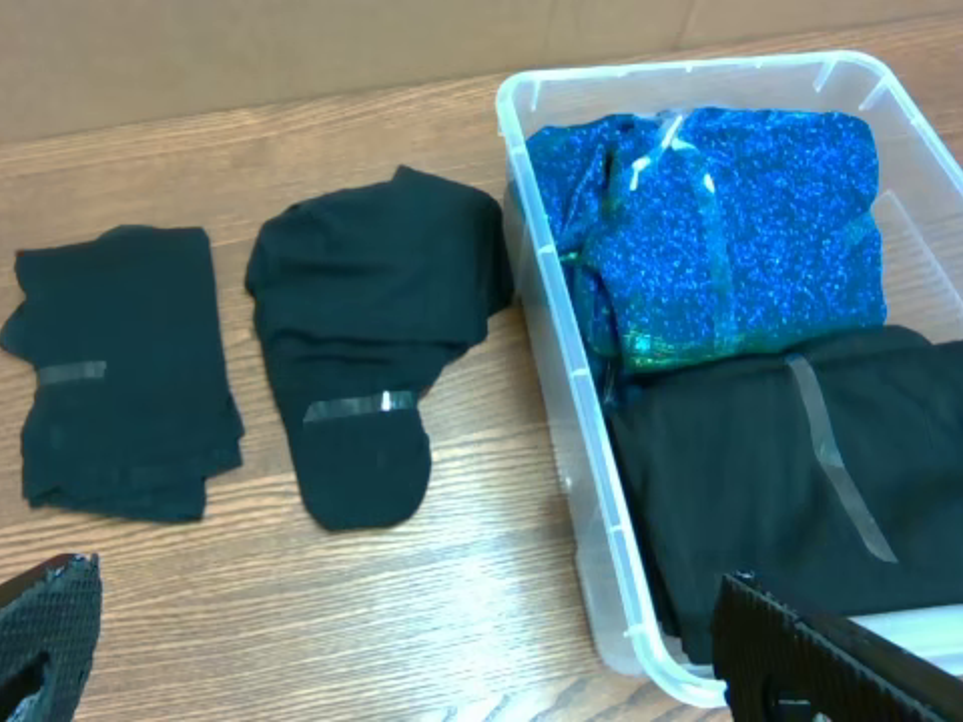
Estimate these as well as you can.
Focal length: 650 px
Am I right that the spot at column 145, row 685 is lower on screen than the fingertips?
Yes.
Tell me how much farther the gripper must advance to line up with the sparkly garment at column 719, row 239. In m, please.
That'd be 0.304 metres.
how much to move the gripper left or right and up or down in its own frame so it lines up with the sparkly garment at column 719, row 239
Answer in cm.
You'd move 18.0 centimetres right and 3.0 centimetres down.
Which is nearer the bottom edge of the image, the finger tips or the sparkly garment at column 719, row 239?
The finger tips are nearer the bottom of the image than the sparkly garment at column 719, row 239.
